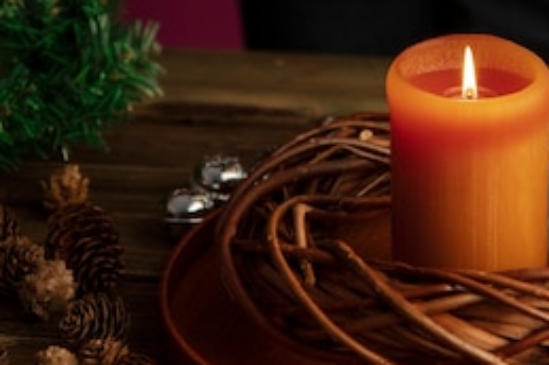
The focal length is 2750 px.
Query: Tell me how far it is between pixel (58, 56) and the pine cone near (85, 245).
Result: Roughly 17 cm.
Query: Depth reading at pixel (272, 115)?
Result: Roughly 167 cm.
Query: Tell me how far into the scene the wicker wreath near (446, 304) sits, measured from the camera.
Result: Roughly 127 cm.
Query: How far does the pine cone near (85, 245) lie from the point of view of this shot?
Result: Roughly 145 cm.
Query: In terms of distance from the camera, does the orange pillar candle near (469, 155) exceed pixel (58, 56)?
Result: No.
